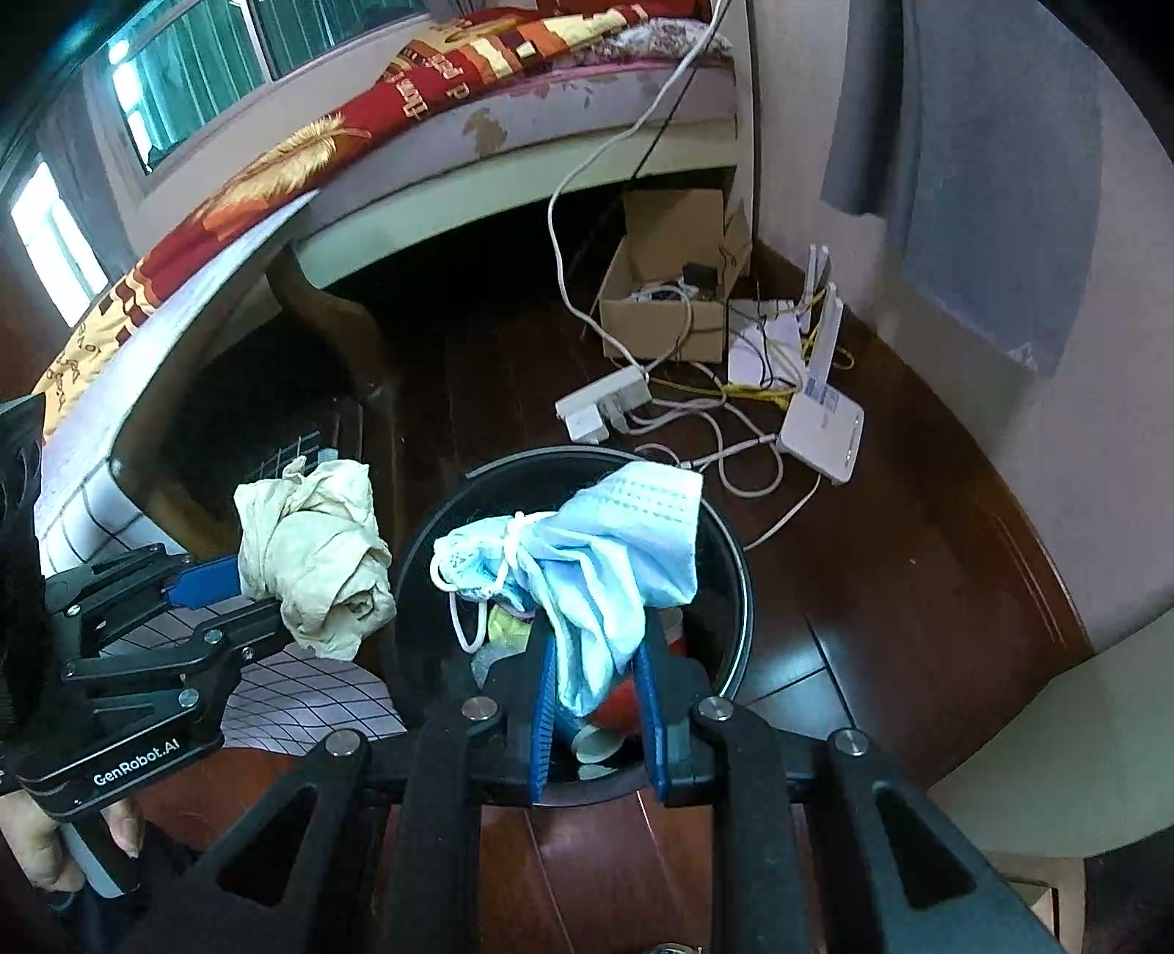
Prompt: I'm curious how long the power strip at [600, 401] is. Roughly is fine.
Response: 13 cm.

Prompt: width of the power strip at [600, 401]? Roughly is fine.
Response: 8 cm.

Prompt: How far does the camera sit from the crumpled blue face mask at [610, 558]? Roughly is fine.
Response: 10 cm.

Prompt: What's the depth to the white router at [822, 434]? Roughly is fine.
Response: 54 cm.

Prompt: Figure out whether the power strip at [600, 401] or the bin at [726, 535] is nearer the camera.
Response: The bin.

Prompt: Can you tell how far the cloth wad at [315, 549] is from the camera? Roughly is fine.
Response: 12 cm.

